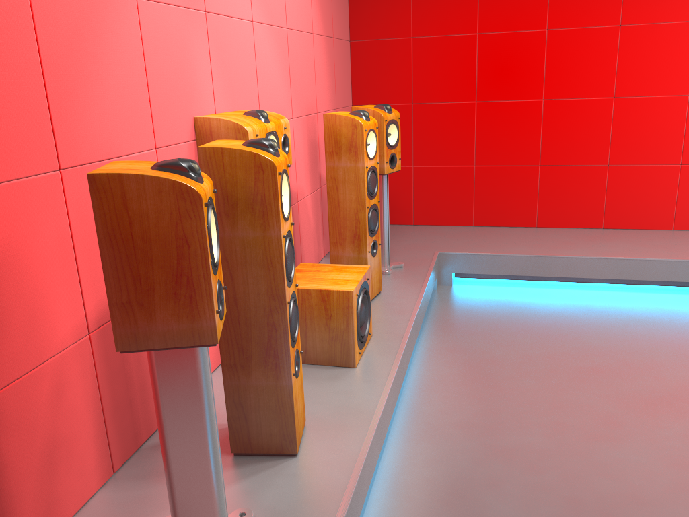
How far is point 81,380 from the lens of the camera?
179 cm

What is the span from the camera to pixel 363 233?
324cm

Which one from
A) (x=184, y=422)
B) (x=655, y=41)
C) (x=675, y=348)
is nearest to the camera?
(x=184, y=422)

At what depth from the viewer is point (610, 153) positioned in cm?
453

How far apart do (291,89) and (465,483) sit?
2.34 metres

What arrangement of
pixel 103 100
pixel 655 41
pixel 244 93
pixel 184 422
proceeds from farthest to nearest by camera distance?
1. pixel 655 41
2. pixel 244 93
3. pixel 103 100
4. pixel 184 422

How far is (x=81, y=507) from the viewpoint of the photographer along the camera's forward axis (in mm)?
1806

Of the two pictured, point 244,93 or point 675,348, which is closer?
point 244,93

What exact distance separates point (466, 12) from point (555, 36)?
0.68 metres

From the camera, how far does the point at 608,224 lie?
15.4ft

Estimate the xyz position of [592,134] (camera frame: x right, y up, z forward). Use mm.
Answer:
(1881, 942, 4527)

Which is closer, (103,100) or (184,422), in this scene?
(184,422)

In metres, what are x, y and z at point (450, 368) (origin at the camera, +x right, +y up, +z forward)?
(0.55, -0.57, 3.10)

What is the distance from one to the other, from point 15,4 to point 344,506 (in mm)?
1625

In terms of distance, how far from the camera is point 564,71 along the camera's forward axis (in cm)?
445

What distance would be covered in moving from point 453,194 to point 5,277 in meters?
3.89

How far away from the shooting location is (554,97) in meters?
4.52

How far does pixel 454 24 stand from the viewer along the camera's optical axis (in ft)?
14.9

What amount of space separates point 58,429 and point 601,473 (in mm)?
1897

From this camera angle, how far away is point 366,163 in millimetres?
3141

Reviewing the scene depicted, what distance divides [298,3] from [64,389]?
8.82 feet

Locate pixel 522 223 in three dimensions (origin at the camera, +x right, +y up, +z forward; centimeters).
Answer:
(145, 29, 485)

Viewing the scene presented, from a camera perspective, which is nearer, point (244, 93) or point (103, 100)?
point (103, 100)
